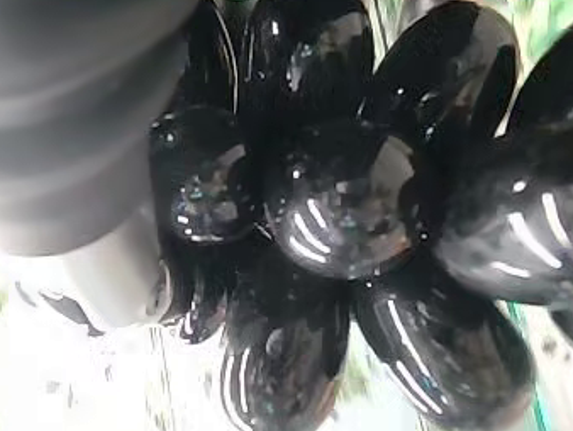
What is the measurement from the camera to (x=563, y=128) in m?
0.074

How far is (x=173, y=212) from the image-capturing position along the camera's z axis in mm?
89

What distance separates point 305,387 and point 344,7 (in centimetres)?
6.4

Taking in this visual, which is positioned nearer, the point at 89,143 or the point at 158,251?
the point at 89,143

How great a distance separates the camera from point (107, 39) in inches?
2.18

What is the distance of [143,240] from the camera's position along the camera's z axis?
0.256 ft

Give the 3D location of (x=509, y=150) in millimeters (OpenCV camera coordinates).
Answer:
(31, -9, 78)

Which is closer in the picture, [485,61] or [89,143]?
[89,143]

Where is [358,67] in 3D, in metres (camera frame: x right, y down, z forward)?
(0.012, -0.025, 0.091)

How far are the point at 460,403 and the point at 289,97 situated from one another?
0.055 metres

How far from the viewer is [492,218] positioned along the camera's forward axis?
0.078 m

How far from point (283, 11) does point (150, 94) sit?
0.123ft

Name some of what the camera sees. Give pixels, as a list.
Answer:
- black grapes (416,209)

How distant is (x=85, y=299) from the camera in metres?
0.079

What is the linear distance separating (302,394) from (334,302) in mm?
15

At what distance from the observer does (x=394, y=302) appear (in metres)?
0.083

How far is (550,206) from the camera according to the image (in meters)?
0.072
